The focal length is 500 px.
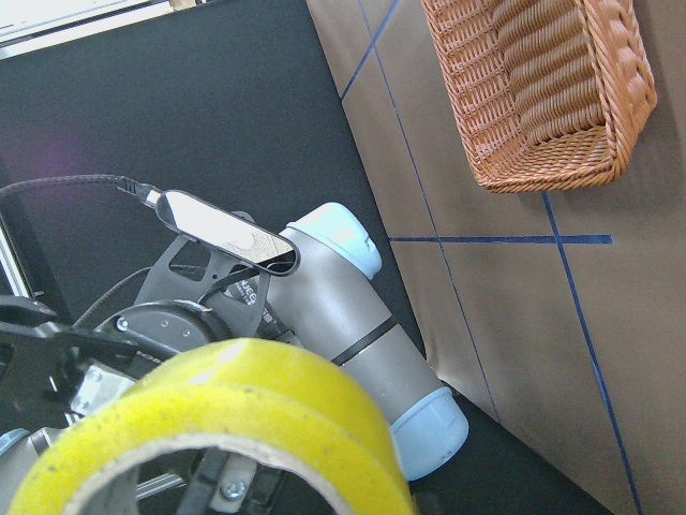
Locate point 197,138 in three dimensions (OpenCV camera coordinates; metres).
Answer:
(-0.390, -0.311, 1.317)

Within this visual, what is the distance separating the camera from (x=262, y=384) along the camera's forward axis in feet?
0.368

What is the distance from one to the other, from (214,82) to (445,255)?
0.783 meters

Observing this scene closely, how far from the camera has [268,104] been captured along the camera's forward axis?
1335mm

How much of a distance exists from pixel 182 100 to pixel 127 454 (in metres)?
1.335

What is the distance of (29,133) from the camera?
1.255m

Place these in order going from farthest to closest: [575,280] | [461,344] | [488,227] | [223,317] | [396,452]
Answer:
[461,344] > [488,227] > [575,280] > [223,317] > [396,452]

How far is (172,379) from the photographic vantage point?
0.371ft

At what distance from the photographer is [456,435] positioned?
0.416 meters

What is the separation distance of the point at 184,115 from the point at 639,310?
3.817ft

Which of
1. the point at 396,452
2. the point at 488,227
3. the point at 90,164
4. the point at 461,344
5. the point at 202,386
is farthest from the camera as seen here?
the point at 90,164

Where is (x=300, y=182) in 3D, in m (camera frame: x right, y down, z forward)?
(-0.120, -0.201, 1.362)

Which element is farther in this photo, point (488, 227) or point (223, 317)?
point (488, 227)

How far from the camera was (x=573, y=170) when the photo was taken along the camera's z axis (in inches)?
16.73

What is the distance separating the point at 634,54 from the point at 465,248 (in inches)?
20.35

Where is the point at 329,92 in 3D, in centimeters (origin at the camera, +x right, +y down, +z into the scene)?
(-4.0, -44.5, 135.4)

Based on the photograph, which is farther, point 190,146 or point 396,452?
point 190,146

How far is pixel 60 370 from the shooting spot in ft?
0.783

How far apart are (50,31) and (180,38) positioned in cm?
31.4

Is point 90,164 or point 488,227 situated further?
point 90,164

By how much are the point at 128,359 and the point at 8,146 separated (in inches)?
49.82

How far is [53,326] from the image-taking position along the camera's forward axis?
0.242 m

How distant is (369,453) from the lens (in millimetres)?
108
